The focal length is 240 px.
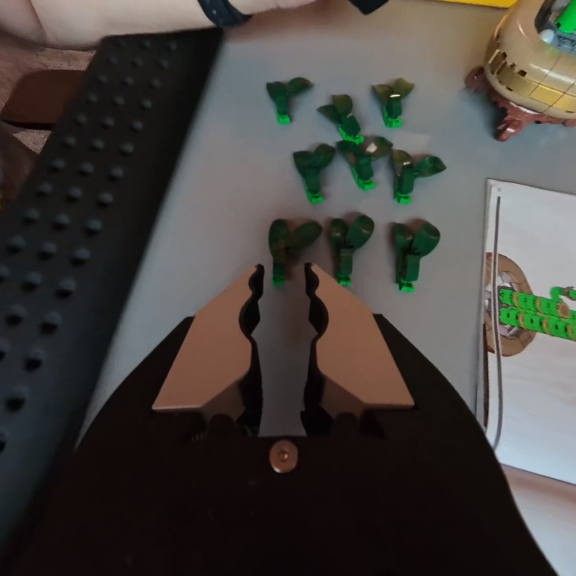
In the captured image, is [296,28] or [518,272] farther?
[296,28]

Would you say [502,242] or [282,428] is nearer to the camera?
[282,428]

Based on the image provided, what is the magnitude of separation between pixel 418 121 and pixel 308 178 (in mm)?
117

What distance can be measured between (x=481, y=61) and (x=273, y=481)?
0.353 meters

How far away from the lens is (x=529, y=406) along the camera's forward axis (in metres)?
0.144

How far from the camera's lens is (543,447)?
0.138m

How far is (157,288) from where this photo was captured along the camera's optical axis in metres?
0.172

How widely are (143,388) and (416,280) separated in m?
0.158

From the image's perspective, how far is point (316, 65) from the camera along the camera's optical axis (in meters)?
0.226

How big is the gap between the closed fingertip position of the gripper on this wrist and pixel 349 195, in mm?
86

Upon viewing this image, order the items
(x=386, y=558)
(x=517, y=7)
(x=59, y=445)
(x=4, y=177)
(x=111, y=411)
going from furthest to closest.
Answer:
(x=4, y=177) > (x=517, y=7) > (x=59, y=445) > (x=111, y=411) > (x=386, y=558)

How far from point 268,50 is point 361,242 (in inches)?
8.56

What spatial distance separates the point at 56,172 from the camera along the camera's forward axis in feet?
0.575

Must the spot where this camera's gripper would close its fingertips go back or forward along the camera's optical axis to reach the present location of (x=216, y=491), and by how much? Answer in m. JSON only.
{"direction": "back", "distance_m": 0.108}

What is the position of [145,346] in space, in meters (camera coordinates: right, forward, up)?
(-0.095, 0.162, -0.039)

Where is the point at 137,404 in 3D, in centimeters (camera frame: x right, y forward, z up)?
(-4.0, 6.4, -3.1)

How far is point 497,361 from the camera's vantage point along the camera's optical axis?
5.95 inches

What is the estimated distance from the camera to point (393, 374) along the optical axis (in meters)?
0.071

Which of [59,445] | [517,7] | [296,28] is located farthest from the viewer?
[296,28]

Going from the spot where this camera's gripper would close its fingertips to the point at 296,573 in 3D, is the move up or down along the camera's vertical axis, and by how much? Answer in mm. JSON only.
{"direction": "down", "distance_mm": 57}

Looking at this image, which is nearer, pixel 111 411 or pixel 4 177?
pixel 111 411

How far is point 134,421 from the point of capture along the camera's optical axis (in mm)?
60

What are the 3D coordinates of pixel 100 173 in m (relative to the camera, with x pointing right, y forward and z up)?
(-0.135, 0.174, 0.083)

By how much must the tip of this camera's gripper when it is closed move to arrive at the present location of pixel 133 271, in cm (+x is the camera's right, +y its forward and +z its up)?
(-10.9, 2.0, -0.2)

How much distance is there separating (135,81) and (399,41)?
0.799ft

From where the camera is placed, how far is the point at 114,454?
5.4 cm

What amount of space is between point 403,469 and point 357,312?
0.055 meters
